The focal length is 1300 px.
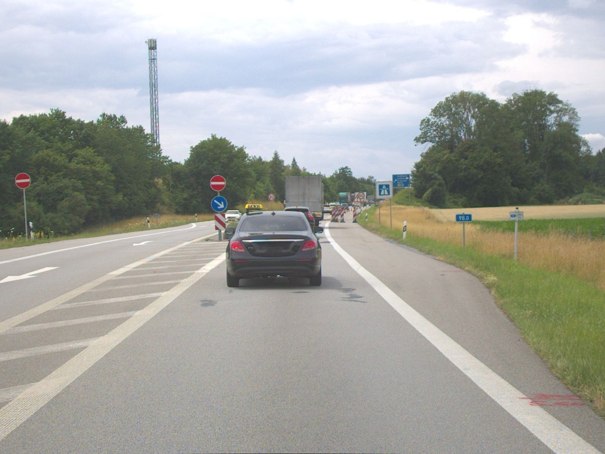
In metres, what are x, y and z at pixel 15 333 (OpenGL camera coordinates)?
(-3.44, -1.27, -15.47)

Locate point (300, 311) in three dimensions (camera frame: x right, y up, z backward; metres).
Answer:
(-0.02, -1.23, -19.06)

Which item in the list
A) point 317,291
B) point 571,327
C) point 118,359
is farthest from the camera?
point 317,291

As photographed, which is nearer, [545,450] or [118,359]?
[545,450]

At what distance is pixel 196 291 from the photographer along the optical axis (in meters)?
22.9

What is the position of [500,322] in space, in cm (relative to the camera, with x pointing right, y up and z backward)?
(262, -126, -1718)

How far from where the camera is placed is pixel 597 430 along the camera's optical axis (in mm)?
8881

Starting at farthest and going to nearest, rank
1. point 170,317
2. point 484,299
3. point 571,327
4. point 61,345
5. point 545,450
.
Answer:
1. point 484,299
2. point 170,317
3. point 571,327
4. point 61,345
5. point 545,450

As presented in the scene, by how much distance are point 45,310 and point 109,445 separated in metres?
11.0

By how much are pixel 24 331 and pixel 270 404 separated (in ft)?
22.1

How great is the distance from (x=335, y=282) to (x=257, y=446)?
17.6 m

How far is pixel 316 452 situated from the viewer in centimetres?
802

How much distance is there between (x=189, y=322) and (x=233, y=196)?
4425cm

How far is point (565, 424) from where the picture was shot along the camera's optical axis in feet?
29.8

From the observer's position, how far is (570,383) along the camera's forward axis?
11182mm

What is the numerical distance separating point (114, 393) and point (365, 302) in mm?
10243

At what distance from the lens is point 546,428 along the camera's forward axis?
8.94 meters

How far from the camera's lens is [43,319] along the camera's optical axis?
17489 millimetres

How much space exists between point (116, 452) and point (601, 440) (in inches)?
123

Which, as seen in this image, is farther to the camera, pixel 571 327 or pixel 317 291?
pixel 317 291

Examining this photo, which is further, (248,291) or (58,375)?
(248,291)

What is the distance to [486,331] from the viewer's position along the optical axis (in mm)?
15946

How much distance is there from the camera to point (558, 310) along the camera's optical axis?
56.1 feet
